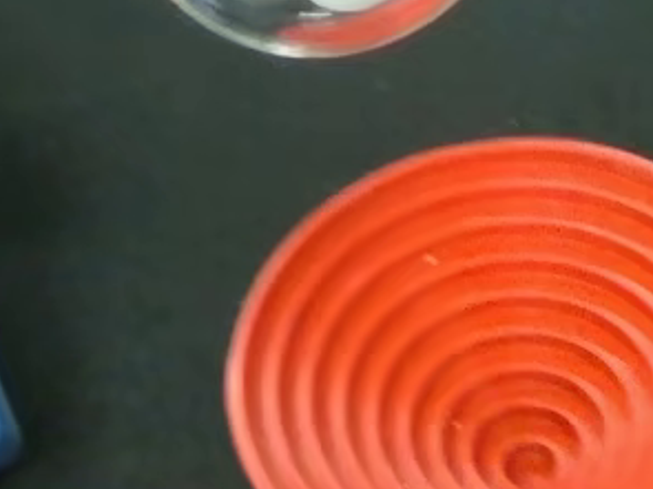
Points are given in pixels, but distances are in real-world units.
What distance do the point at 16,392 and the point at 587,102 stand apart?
154mm

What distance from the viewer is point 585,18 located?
0.354 meters

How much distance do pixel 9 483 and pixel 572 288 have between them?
13.1 cm

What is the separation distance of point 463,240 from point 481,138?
8.0cm

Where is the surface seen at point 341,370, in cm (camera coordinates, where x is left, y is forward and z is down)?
(-0.3, 25.2, 2.3)

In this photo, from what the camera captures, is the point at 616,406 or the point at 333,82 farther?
the point at 333,82

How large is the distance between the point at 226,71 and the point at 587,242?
146mm

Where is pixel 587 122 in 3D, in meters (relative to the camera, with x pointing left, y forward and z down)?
(-0.062, 0.332, -0.029)

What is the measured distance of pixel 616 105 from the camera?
13.13 inches

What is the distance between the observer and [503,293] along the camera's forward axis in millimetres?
261

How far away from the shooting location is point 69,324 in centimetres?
32.6

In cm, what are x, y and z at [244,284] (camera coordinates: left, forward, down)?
(1.9, 32.2, 1.0)

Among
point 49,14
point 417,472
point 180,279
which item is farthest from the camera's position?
point 49,14

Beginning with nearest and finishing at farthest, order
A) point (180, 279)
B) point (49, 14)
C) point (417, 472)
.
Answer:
point (417, 472)
point (180, 279)
point (49, 14)

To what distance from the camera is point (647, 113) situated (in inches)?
12.96

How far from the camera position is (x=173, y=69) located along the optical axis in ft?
1.237

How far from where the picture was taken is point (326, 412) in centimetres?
24.7

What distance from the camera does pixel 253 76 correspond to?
369 mm

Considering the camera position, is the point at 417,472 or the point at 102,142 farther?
the point at 102,142

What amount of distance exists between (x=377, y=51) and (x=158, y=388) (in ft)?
0.375

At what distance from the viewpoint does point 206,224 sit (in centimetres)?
33.7

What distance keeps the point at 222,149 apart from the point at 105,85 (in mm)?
49

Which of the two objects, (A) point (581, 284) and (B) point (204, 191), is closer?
(A) point (581, 284)
